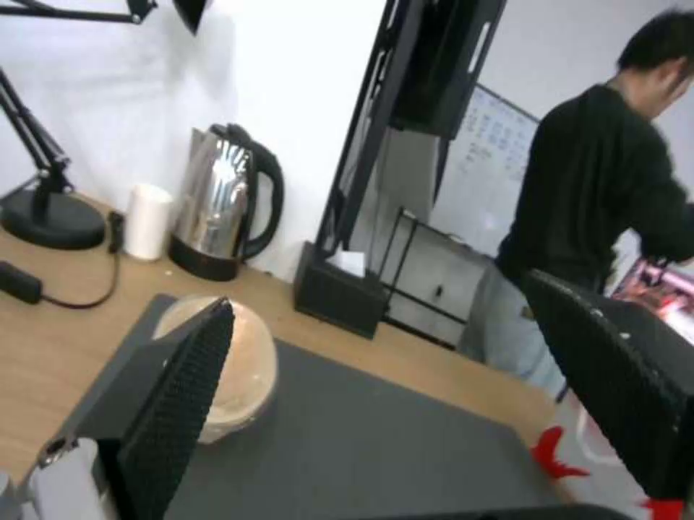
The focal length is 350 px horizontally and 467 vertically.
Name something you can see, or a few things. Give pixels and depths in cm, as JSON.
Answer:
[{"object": "bowl", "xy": [243, 372], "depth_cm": 47.4}]

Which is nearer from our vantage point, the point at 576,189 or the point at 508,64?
the point at 576,189

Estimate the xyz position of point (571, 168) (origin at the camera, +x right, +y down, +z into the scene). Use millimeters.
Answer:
(714, -233, 1112)

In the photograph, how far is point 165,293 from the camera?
629mm

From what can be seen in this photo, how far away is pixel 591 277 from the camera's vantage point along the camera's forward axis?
3.710 ft

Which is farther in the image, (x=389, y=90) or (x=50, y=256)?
(x=389, y=90)

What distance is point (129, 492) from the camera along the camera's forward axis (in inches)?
2.63

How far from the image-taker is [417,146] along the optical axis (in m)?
1.725

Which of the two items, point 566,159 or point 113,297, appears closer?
point 113,297

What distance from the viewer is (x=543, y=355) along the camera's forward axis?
3.918 feet

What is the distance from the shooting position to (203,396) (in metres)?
0.098

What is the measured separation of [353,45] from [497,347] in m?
0.892

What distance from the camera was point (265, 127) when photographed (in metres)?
0.787

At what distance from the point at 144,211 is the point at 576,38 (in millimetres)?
3245

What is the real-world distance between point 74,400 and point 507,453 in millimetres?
735

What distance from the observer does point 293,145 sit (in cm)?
80.7

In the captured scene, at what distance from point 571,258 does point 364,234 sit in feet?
7.593

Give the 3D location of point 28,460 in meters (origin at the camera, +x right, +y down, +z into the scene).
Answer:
(-0.291, 0.133, 0.325)
